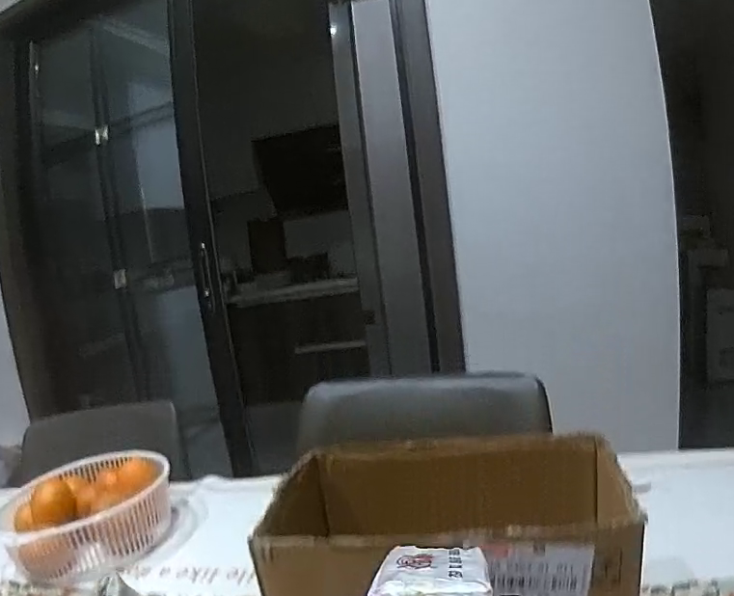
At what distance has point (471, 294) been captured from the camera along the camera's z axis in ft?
5.026

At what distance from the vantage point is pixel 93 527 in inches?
22.79

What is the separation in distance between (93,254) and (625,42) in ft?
5.679

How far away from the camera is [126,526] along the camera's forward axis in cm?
61.2

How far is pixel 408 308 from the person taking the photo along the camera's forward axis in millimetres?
1707

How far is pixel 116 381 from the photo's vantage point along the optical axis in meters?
1.943

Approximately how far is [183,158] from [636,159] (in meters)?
1.272

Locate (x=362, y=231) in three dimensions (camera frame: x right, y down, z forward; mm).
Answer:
(-17, -205, 1832)

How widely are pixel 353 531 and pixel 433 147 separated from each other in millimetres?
1220

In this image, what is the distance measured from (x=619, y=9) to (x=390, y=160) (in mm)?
772

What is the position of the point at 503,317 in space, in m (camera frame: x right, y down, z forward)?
(0.352, 0.046, 1.520)

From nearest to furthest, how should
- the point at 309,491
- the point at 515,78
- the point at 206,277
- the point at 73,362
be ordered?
the point at 309,491
the point at 515,78
the point at 206,277
the point at 73,362

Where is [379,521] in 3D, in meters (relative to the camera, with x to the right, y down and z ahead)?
(0.009, 0.178, 0.454)

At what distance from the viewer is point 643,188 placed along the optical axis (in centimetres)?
139.8

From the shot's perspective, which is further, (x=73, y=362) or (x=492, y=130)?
(x=73, y=362)

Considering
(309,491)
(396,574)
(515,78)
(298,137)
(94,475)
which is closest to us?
(396,574)

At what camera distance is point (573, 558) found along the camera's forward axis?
282 mm

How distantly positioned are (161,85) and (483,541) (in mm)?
1849

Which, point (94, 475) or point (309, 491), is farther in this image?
point (94, 475)

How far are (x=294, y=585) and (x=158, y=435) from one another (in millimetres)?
657

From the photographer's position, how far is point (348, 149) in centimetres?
183.0

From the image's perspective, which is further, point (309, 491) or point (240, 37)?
point (240, 37)

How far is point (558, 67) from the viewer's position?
1409 millimetres
